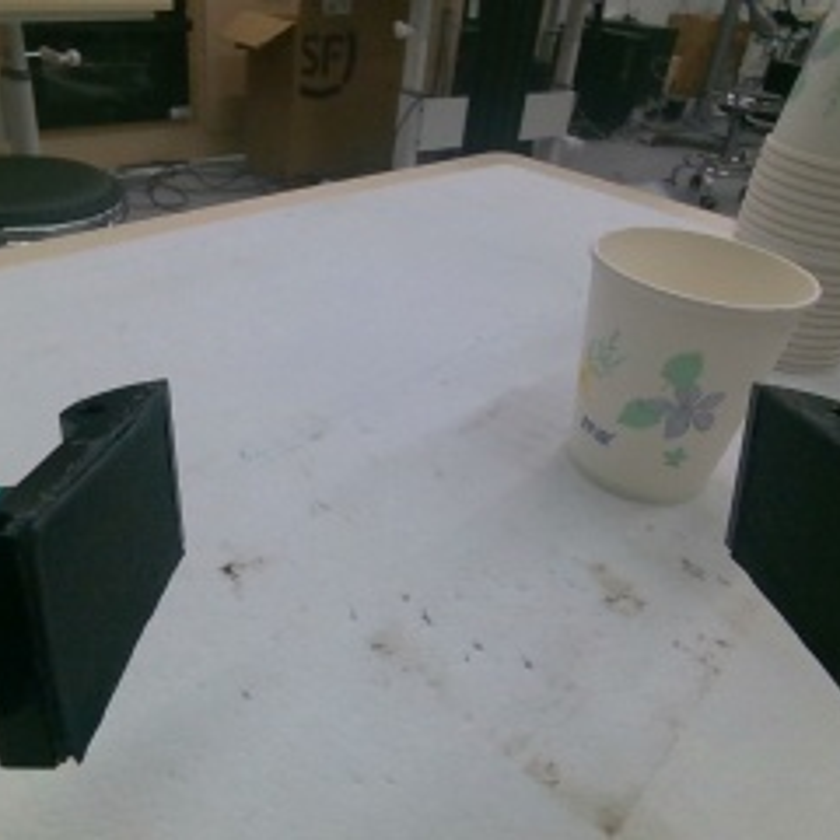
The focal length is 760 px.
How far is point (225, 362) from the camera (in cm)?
32.7
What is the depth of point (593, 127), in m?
3.516
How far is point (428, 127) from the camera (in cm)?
223.5
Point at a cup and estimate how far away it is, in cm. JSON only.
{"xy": [701, 302], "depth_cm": 22.7}
